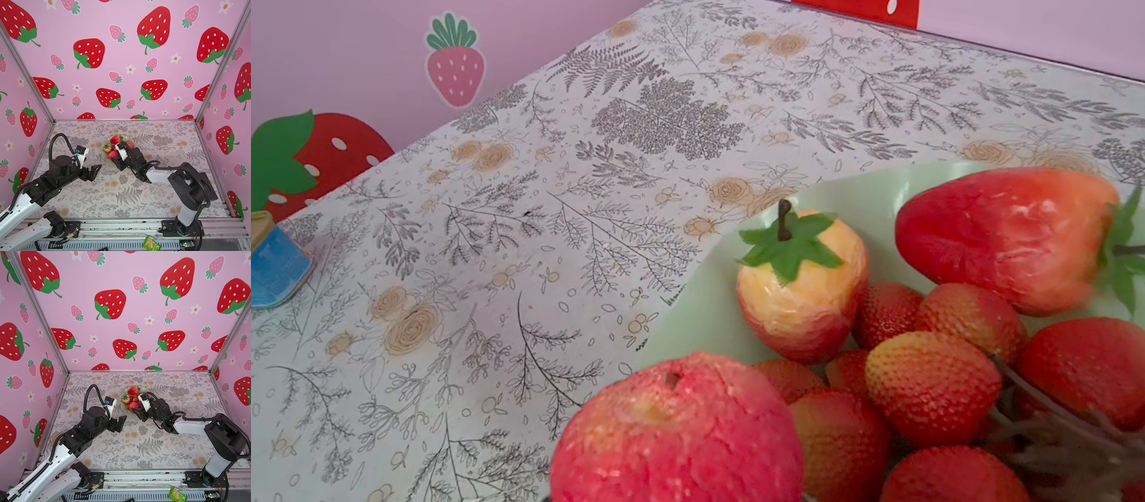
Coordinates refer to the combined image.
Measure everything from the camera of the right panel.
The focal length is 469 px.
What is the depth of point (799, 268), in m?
0.18
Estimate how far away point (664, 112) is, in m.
0.44
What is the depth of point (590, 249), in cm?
33.9
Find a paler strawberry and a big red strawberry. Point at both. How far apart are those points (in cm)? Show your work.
Paler strawberry: pixel (801, 293), depth ~ 18.3 cm
Big red strawberry: pixel (1007, 236), depth ~ 18.1 cm
Difference in the image plane ~ 8.1 cm
Depth difference = 18.3 - 18.1 = 0.2 cm
Distance = sqrt(difference in the image plane**2 + depth difference**2) = sqrt(8.1**2 + 0.2**2) = 8.1 cm
